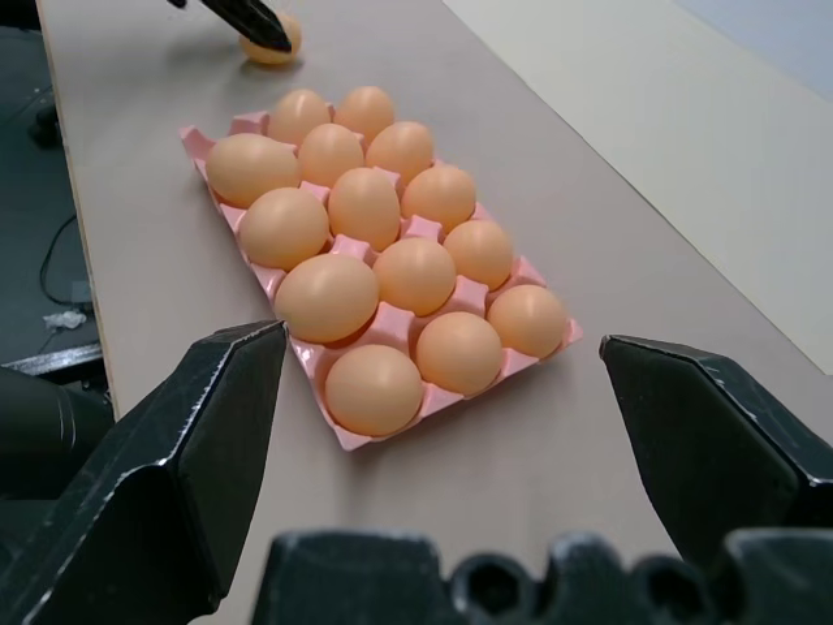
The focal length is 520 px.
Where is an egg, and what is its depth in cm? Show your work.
Position in the image: (374, 383)
Opposite edges: (324, 390), (422, 390)
Span in pixels = 422 − 324 = 98 px
Real span ≈ 4.2 cm
Distance from the camera = focal length × real span / span in pixels = 520 × 4.2 / 98 = 22.3 cm
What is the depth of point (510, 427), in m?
0.25
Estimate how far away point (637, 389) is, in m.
0.09
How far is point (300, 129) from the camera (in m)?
0.32
